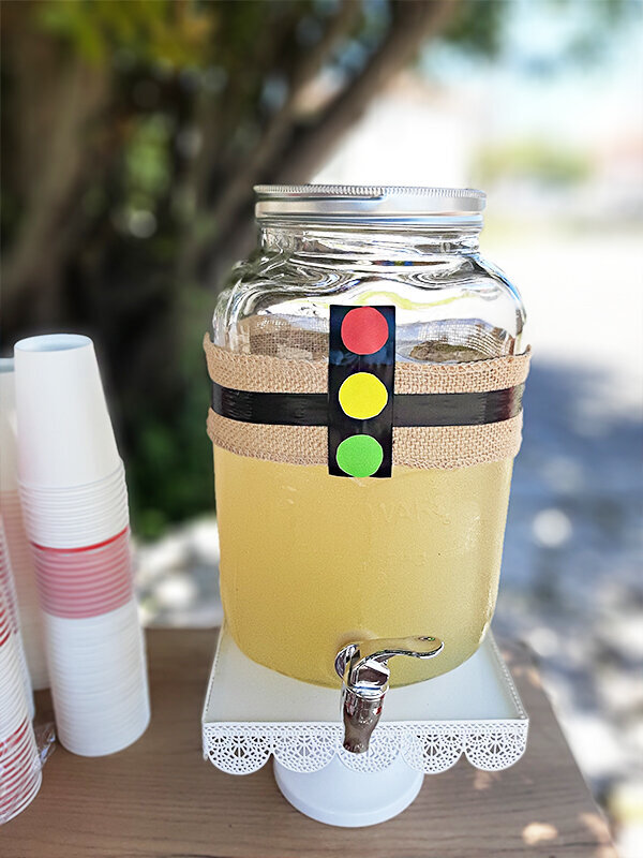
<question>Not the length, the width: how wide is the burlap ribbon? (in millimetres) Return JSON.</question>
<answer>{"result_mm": 62}</answer>
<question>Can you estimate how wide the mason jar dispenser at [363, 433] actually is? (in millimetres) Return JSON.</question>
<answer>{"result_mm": 196}</answer>
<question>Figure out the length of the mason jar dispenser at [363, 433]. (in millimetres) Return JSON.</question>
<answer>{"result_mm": 310}</answer>
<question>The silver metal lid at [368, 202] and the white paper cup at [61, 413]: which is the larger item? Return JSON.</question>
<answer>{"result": "silver metal lid"}</answer>
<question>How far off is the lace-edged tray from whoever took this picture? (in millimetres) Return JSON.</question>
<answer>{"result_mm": 681}</answer>
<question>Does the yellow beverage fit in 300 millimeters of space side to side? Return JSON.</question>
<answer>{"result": true}</answer>
